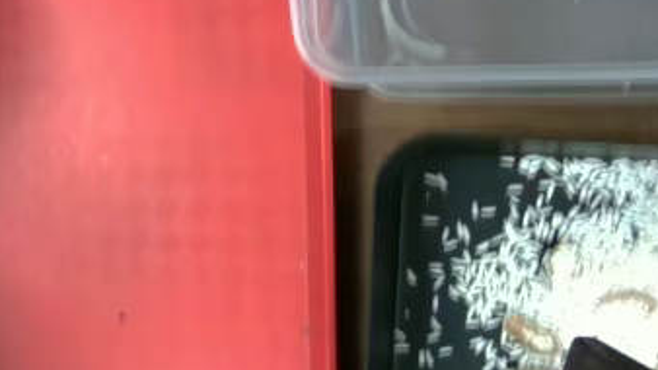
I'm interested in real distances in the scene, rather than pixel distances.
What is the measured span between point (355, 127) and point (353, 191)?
0.031m

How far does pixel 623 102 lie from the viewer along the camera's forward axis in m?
0.283

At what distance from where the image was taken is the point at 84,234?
1.088 feet

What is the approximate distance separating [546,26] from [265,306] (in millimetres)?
185

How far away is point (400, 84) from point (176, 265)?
17.7 centimetres

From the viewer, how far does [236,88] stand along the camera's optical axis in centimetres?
31.0

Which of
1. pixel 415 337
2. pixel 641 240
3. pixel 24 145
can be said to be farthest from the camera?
pixel 24 145

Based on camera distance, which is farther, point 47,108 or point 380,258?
point 47,108

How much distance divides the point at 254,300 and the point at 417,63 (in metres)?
0.140

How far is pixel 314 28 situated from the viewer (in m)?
0.200

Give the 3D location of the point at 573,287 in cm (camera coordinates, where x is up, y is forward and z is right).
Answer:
(-4.3, 29.0, 10.4)

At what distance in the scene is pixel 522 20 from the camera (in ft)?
0.935

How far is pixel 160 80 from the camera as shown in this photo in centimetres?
31.6

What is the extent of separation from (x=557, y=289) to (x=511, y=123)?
0.075 m

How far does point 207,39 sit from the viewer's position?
1.018ft

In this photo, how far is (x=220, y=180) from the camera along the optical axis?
31.6 cm

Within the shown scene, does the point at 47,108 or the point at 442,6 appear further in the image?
the point at 47,108

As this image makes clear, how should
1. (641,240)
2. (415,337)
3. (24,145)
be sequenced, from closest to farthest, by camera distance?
1. (641,240)
2. (415,337)
3. (24,145)

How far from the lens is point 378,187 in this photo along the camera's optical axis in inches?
11.82

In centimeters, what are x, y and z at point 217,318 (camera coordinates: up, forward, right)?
(-6.8, 32.3, -5.8)

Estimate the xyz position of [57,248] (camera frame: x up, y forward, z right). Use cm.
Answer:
(-3.5, 33.5, -14.9)

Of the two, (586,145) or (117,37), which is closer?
(586,145)

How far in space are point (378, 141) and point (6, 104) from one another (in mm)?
206
